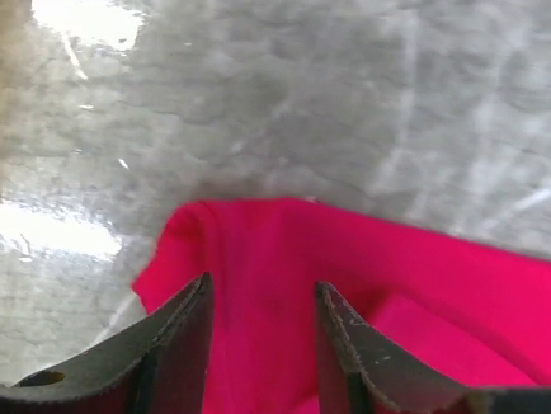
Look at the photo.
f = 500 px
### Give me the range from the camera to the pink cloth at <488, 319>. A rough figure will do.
roughly 20 cm

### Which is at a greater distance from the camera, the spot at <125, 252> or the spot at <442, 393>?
the spot at <125, 252>

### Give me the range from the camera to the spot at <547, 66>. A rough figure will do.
roughly 18 cm

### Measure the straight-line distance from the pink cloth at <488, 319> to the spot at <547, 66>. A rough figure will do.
roughly 10 cm

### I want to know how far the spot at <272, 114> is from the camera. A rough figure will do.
roughly 17 cm

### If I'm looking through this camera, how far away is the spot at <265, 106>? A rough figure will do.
roughly 17 cm

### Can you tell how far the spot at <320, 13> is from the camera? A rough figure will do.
roughly 17 cm

